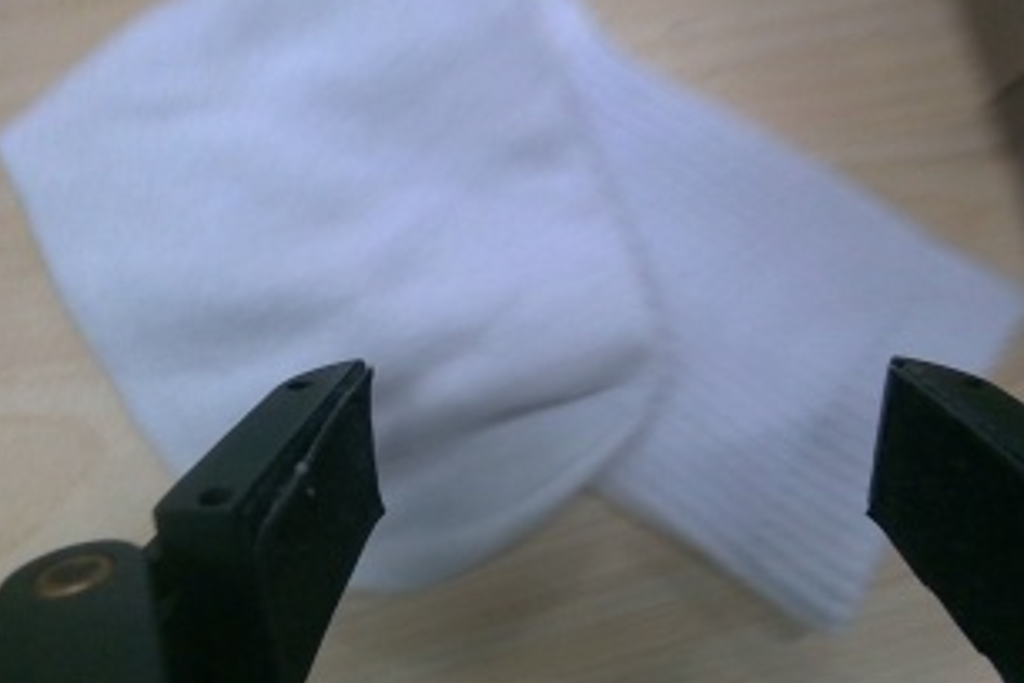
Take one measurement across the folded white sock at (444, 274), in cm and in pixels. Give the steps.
Physical size ≈ 16.8 cm
Edge pixels: (108, 40), (871, 572)
Size in pixels = √((871 − 108)² + (572 − 40)²) = 930 px
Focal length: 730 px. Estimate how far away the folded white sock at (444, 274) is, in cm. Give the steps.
Depth = focal length × physical size ÷ size in pixels = 730 × 16.8 ÷ 930 = 13.2 cm
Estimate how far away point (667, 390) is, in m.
0.133
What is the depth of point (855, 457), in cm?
13.4
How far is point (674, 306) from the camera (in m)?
0.133
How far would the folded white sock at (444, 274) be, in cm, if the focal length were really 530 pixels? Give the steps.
Depth = focal length × physical size ÷ size in pixels = 530 × 16.8 ÷ 930 = 9.6 cm
